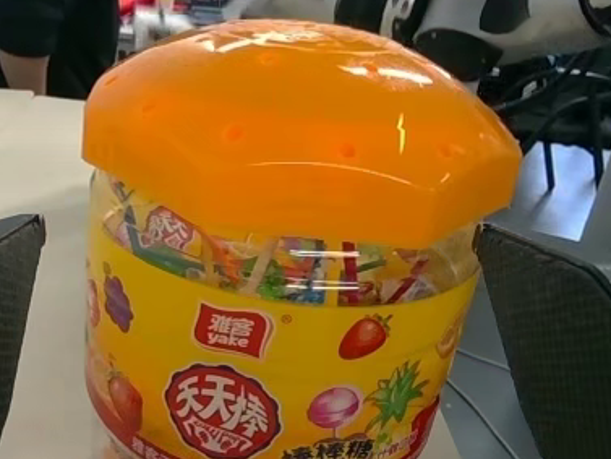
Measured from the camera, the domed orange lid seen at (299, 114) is six inches away.
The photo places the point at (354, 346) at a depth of seven inches.
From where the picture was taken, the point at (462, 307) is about eight inches away.
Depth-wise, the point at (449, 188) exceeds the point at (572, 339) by three inches.
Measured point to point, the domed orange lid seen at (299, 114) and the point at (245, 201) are one inch apart.
